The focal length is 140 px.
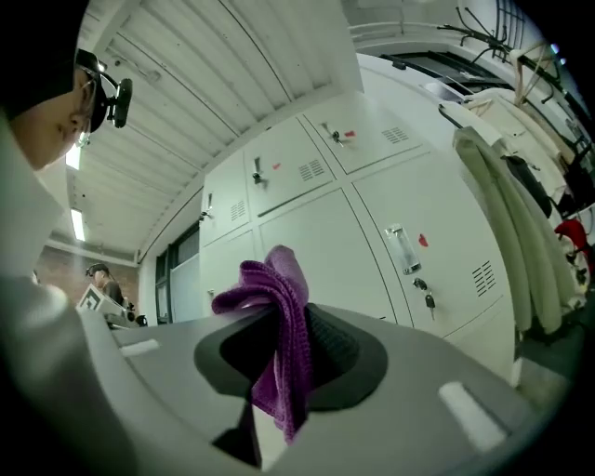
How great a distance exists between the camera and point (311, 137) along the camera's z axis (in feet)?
1.461

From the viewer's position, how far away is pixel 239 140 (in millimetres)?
1432

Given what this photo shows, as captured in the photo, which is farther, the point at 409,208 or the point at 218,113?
the point at 218,113

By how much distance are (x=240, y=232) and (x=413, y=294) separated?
504 millimetres

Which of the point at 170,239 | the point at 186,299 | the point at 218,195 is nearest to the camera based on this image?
the point at 218,195

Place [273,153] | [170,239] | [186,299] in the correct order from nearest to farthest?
[273,153] < [186,299] < [170,239]

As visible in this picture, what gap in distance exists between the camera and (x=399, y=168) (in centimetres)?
30.1

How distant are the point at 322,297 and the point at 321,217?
0.196 metres

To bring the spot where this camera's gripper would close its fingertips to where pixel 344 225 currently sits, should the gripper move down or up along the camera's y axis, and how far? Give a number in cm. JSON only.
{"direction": "up", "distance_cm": 7.7}

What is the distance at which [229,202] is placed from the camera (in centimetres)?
52.9

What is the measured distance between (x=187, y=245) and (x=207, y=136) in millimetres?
2017

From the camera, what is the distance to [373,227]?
299mm

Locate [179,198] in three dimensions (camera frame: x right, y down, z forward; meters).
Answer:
(-1.866, -0.597, 1.868)

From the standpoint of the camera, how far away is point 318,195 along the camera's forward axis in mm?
375

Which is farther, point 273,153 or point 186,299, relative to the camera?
point 186,299

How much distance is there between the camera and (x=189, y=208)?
1884mm

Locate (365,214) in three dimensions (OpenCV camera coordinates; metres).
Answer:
(0.168, -0.050, 0.312)

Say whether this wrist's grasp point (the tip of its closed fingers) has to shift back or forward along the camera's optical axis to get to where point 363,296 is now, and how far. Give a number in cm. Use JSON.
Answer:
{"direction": "forward", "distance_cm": 16.4}

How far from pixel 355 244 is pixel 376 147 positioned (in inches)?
11.76

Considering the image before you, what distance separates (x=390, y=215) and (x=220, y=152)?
200.5cm

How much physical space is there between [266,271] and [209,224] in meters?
0.565

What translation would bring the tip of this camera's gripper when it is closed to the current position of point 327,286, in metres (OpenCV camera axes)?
(0.081, 0.065, 0.200)

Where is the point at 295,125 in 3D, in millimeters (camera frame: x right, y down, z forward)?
(0, -465, 504)

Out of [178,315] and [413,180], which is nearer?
[413,180]

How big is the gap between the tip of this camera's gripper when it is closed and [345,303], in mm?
232

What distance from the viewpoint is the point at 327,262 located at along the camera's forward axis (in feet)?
1.053

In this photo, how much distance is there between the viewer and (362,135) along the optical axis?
14.54 inches
